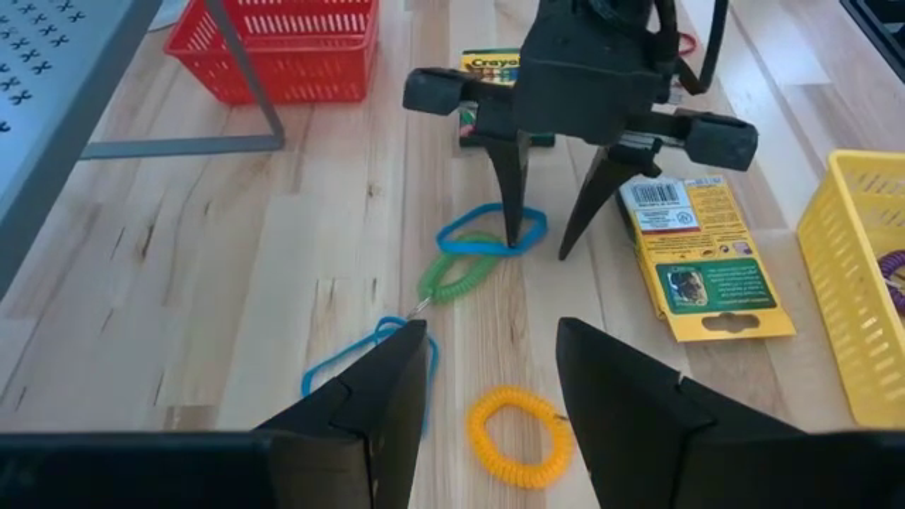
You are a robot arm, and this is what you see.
how about the yellow spiral coil at (529,475), up or down from the tool axis in the gripper cam?
Answer:
Down
What move do the gripper fingers need, in their own frame, to reach the red basket at (325,58) in inches?
Answer:
Left: 4.1 in, up: 3.1 in, forward: 10.4 in
Robot, how far are your fingertips from the green coil at (441,291) in inches?
Answer:
About 6.9 in
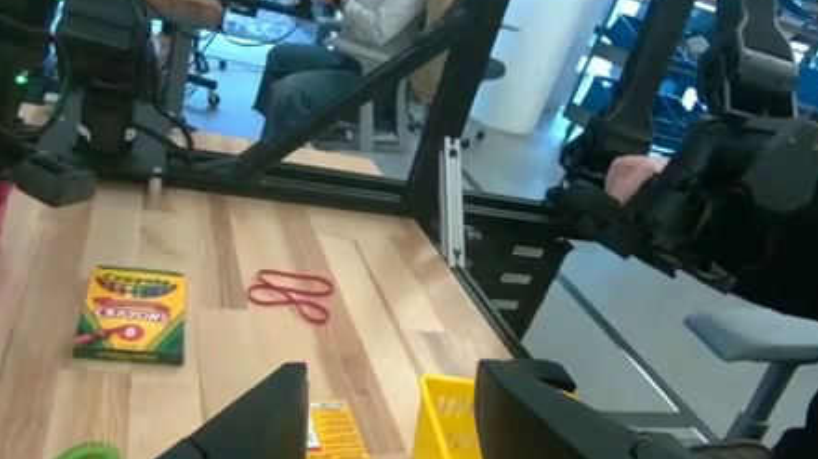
how about the green coil at (90,454), up or down from the tool axis in the gripper cam?
Answer:
Down
Robot, how far are your fingertips from the yellow-and-green crayon box at (136,298) in inches?
Answer:
About 14.9 in
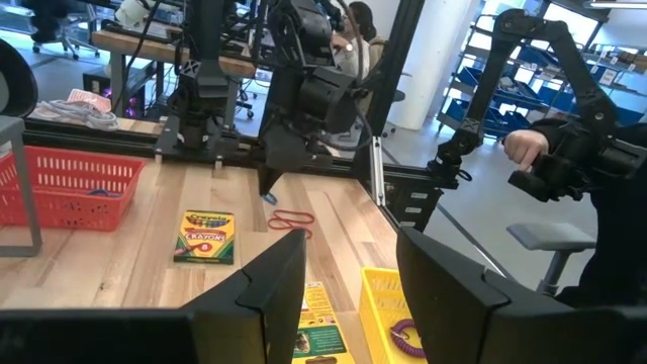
how about the purple coil at (398,338), up or down from the tool axis in the gripper cam?
Answer:
Down
Robot, how far are your fingertips from the yellow-and-green crayon box at (207,228) in inches?
Answer:
About 15.2 in
